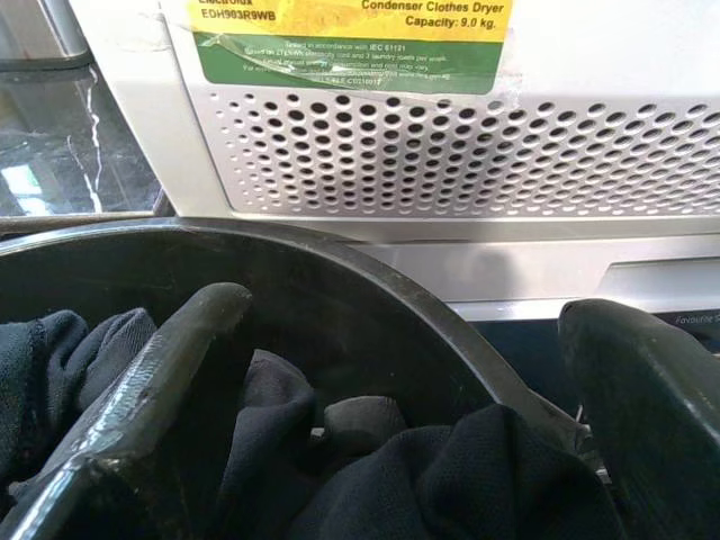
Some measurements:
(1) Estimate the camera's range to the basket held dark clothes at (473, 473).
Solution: 0.087 metres
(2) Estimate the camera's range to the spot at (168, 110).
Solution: 0.150 metres
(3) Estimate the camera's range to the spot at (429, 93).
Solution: 0.132 metres
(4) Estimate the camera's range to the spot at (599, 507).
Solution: 0.078 metres
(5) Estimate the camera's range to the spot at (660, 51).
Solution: 0.123 metres
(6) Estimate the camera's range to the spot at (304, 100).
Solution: 0.138 metres
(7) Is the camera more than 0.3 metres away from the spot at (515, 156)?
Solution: Nope
